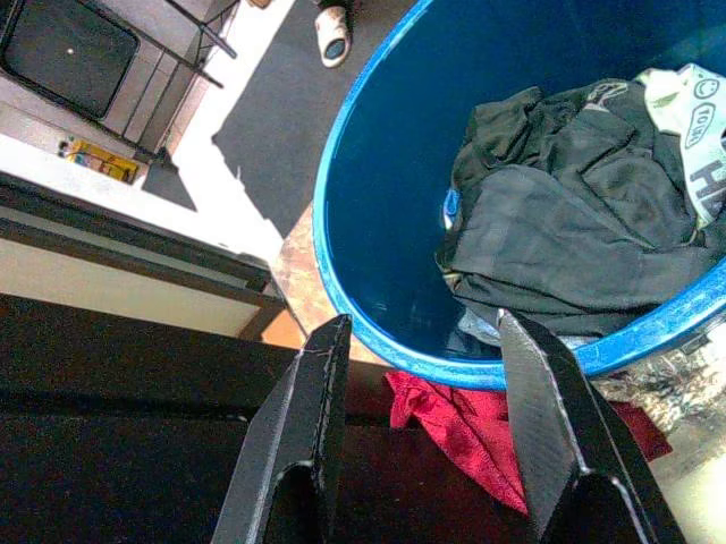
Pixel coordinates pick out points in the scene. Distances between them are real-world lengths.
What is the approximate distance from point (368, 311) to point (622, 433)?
0.240 meters

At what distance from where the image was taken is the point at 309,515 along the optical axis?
7.1 centimetres

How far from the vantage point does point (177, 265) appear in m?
1.053

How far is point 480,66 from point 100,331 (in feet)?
1.209

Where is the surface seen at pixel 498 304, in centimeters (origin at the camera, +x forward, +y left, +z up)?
(34.6, -9.6, -2.5)

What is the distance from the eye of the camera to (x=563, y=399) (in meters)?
0.076

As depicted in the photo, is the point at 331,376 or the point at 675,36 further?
the point at 675,36

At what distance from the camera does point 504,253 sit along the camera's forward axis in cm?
34.8

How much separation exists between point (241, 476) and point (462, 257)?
12.93 inches

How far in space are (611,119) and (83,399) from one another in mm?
420

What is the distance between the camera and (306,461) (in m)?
0.068

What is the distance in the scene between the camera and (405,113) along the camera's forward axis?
0.401m

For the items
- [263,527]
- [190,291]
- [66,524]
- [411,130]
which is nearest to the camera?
[263,527]

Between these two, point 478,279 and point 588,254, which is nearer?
point 588,254

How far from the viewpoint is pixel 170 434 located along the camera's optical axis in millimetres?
281

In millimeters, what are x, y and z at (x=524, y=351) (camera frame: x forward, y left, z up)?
(93, -31, -16)

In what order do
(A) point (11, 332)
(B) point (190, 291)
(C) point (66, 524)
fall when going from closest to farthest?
(C) point (66, 524)
(A) point (11, 332)
(B) point (190, 291)

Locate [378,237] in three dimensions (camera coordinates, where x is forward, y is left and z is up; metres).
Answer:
(0.393, -0.007, 0.028)

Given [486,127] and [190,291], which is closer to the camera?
[486,127]

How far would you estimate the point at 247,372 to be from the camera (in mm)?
406

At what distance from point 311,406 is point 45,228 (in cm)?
103.4

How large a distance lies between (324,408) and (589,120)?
0.375m

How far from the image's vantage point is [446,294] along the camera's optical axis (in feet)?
1.355
